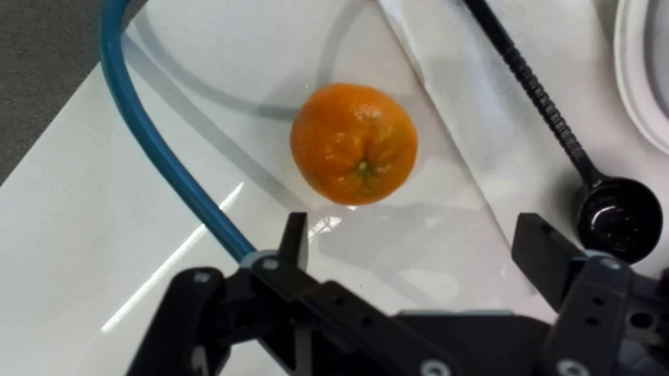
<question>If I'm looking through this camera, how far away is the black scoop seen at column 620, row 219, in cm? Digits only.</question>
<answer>18.9</answer>
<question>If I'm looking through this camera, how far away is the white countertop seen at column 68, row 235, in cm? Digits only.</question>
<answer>19.8</answer>
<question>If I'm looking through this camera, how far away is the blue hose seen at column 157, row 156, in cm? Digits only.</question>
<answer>13.7</answer>
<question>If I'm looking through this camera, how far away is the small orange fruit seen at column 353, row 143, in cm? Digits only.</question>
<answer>15.4</answer>
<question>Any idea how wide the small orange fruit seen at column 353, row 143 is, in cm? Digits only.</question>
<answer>5.5</answer>
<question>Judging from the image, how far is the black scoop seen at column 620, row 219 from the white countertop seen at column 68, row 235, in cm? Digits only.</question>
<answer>27.8</answer>
